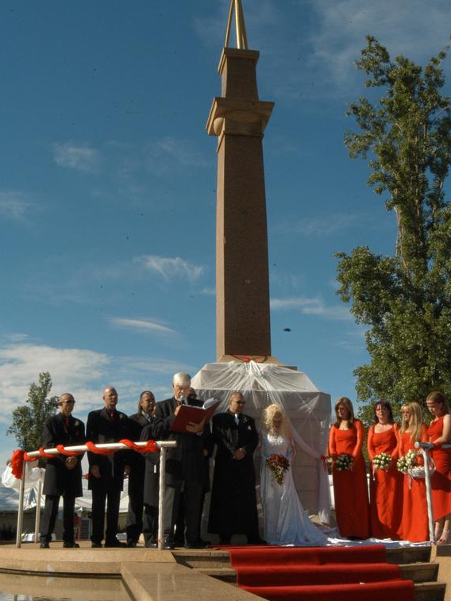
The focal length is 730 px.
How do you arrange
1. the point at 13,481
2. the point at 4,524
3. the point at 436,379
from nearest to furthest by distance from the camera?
the point at 13,481 → the point at 436,379 → the point at 4,524

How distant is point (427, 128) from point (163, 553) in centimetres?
2002

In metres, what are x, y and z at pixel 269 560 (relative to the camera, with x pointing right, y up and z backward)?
(0.43, -2.55, -7.17)

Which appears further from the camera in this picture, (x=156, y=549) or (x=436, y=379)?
(x=436, y=379)

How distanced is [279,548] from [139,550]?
141 cm

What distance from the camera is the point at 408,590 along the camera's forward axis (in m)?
6.88

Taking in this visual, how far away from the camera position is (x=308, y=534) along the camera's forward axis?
29.6 feet

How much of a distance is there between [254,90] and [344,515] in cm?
777

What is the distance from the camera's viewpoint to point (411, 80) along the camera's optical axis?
24264 millimetres

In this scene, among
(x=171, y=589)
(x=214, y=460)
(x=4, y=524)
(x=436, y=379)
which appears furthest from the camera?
(x=4, y=524)

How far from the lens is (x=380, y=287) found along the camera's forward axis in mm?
21970

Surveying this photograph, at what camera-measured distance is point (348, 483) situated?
9.72 meters

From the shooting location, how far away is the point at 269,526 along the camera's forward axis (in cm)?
921

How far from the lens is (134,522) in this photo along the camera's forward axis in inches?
367

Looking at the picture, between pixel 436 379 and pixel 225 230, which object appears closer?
pixel 225 230

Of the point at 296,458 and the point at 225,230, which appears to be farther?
the point at 225,230

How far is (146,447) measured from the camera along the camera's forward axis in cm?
769

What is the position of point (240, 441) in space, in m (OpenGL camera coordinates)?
(0.19, -1.73, -8.91)

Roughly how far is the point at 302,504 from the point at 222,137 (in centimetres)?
657

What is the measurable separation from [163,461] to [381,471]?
3.34 metres

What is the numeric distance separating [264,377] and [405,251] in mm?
13336

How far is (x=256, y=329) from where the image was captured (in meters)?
11.9

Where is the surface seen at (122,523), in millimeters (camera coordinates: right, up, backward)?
(-3782, -8203, -26860)
